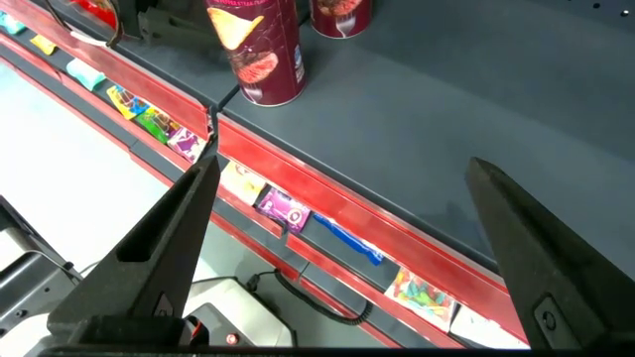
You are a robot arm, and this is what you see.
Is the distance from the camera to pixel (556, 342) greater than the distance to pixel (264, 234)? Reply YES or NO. NO
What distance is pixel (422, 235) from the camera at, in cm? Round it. 25
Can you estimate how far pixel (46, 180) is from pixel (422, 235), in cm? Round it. 164
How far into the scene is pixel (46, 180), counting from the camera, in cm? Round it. 136
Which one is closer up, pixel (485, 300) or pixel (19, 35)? pixel (485, 300)
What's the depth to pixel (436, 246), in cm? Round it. 25
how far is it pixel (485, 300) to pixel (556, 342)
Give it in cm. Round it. 19
